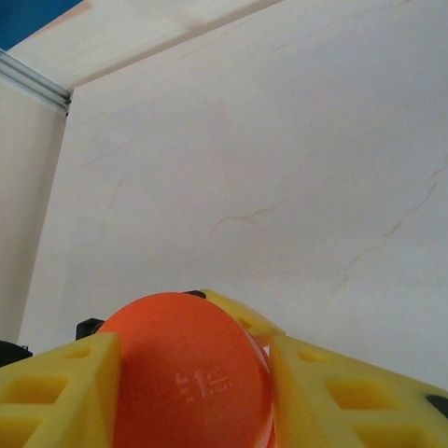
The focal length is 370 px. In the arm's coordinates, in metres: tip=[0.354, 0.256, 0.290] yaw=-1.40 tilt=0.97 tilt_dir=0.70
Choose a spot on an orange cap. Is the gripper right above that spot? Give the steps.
Orange cap: at (195, 389)
Spot straight below the gripper: (195, 355)
Gap right in the image ≈ 0.007 m
Gap up in the image ≈ -0.007 m
Image right, in the arm's axes = (cos(yaw), sin(yaw)) = (cos(-1.40), sin(-1.40)) = (0.170, -0.985)
Image up, in the arm's axes = (-sin(yaw), cos(yaw)) = (0.985, 0.170)
Move = gap right × image right + gap up × image up = 0.007 × (0.170, -0.985) + (-0.007) × (0.985, 0.170) = (-0.006, -0.008) m
New position = tip + move = (0.354, 0.256) + (-0.006, -0.008) = (0.348, 0.248) m
Length of the move = √((-0.006)² + (-0.008)²) = 0.010 m
Lined up (within 0.02 m)? 0.010 < 0.02, so yes
